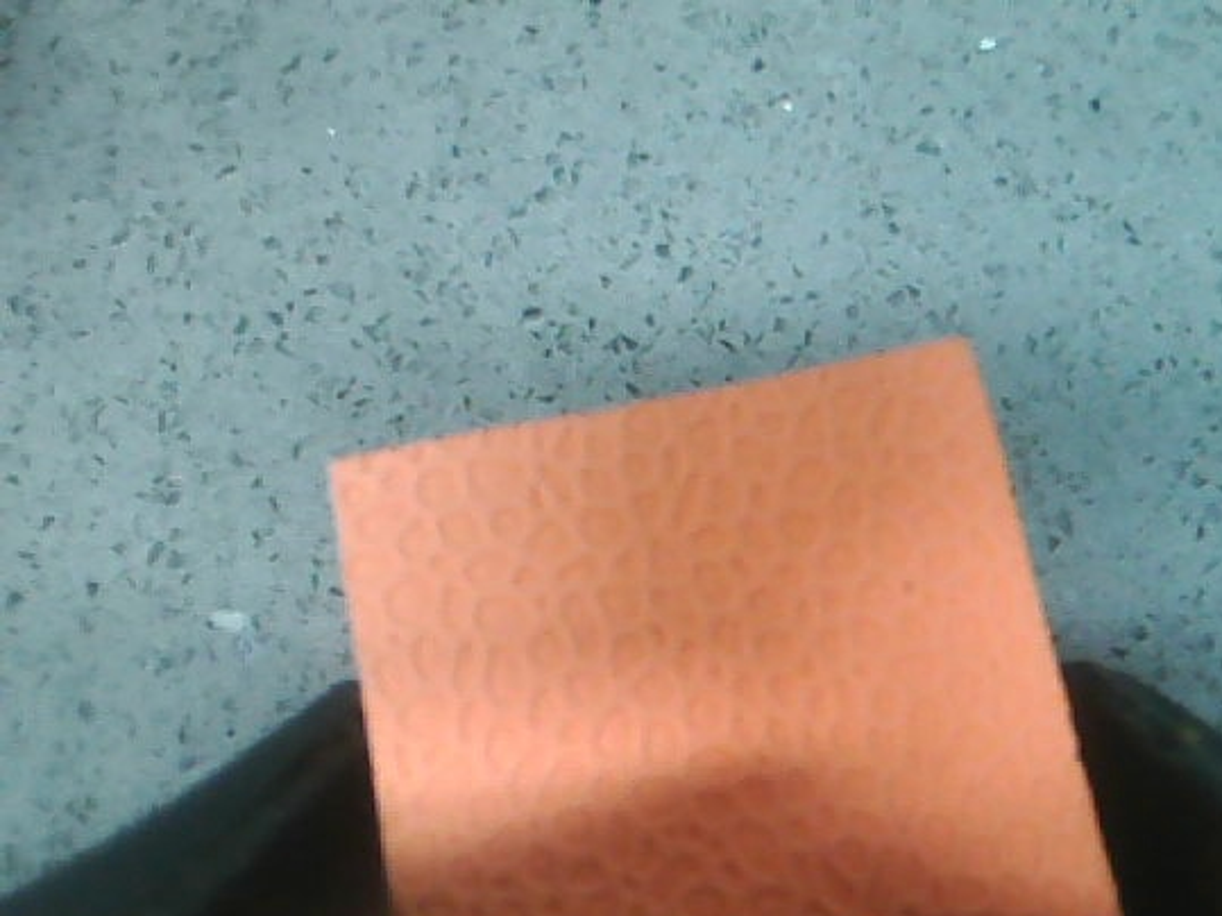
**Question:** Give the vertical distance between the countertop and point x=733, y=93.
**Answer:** 0.0 centimeters.

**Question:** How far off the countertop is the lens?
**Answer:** 14.6 centimeters.

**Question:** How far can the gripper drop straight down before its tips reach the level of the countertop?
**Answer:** 2.5 centimeters.

